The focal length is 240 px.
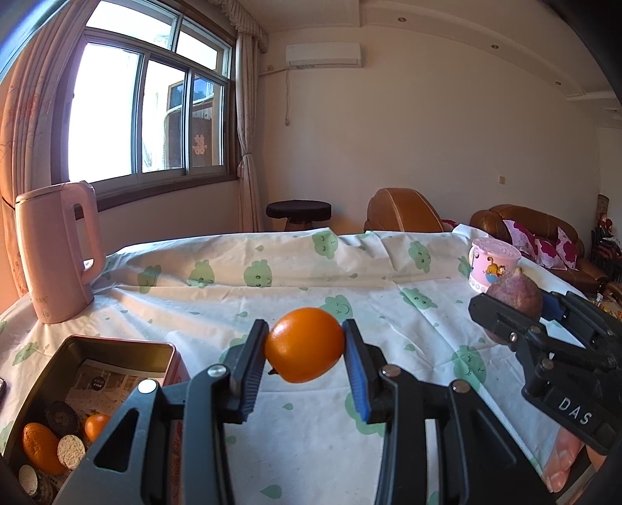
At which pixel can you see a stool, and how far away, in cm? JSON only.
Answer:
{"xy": [298, 211], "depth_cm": 198.0}

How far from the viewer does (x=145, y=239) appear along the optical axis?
3.873 feet

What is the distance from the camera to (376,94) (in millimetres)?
1890

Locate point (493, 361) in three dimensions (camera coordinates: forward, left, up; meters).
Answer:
(0.189, -0.214, -0.108)

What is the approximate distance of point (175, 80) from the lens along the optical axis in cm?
118.1

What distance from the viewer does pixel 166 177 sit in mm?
1353

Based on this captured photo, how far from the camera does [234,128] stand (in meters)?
1.986

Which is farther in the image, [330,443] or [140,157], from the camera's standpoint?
[140,157]

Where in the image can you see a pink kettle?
(58, 252)

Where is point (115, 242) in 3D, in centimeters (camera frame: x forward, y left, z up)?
(95.6, 99.3, 12.3)

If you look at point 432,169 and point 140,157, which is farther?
point 432,169

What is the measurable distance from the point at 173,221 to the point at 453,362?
5.427 ft

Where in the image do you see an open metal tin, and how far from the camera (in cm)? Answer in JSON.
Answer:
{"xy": [116, 345], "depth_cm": 16.5}

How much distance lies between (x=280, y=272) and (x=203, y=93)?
213.7 cm

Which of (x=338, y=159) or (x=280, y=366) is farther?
(x=338, y=159)

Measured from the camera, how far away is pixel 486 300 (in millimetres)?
106

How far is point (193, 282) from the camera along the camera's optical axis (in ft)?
1.124

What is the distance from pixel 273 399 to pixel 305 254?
24.8cm

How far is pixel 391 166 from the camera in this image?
2168 mm

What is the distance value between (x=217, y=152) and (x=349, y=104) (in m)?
1.415
